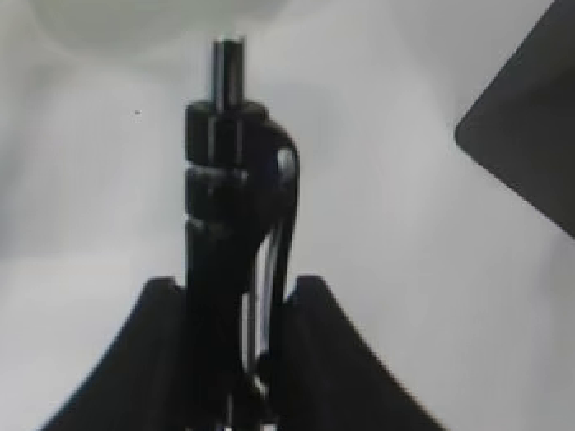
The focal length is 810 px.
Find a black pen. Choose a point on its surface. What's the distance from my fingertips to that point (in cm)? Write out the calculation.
Where the fingertips would meet: at (229, 300), depth: about 12.1 cm
Black pen: at (231, 214), depth: about 10.6 cm
Ahead = object depth - fingertip depth = 10.6 - 12.1 = -1.5 cm
Right of the fingertips: about 0.0 cm
Down from the fingertips: about -1.4 cm
Distance = sqrt(ahead^2 + right^2 + down^2) = sqrt((-1.5)^2 + 0.0^2 + (-1.4)^2) = 2.1 cm
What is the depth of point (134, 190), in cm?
26.1
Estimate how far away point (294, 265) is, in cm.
25.7
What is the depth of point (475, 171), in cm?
26.2
